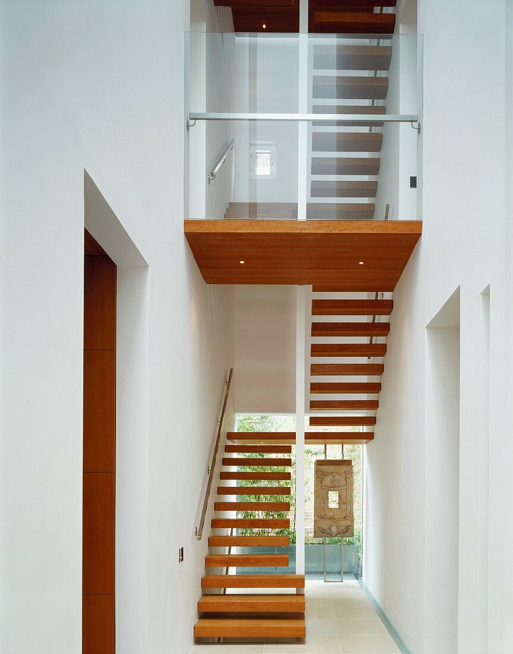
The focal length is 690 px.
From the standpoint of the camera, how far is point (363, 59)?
599 cm

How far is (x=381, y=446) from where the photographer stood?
29.1 feet

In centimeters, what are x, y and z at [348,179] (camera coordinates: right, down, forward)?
(79, -126, 592)

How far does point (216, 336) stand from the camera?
8508 millimetres

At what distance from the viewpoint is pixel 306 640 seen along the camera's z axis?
6.36 metres

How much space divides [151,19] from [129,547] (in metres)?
3.25

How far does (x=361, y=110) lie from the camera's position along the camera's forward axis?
19.7 feet

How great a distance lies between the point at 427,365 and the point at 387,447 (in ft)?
9.61

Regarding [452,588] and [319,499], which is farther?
[319,499]

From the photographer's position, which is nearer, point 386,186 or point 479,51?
point 479,51

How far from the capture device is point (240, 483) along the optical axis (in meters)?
10.7

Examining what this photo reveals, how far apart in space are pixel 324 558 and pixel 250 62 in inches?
307

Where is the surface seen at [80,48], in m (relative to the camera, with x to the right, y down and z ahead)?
(-0.69, -1.08, 2.68)

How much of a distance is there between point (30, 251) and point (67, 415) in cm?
64

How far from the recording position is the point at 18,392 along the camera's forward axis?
2082 millimetres

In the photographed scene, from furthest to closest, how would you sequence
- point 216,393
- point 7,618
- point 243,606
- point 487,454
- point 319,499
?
point 319,499 → point 216,393 → point 243,606 → point 487,454 → point 7,618

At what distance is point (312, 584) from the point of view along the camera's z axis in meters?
10.1

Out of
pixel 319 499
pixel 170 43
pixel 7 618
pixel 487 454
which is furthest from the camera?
pixel 319 499

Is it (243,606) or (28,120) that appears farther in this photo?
(243,606)

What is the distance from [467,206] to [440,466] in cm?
223

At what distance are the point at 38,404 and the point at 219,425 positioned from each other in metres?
6.29

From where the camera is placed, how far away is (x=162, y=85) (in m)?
4.75

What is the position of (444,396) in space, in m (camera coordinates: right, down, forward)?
(1.48, 0.55, 5.43)
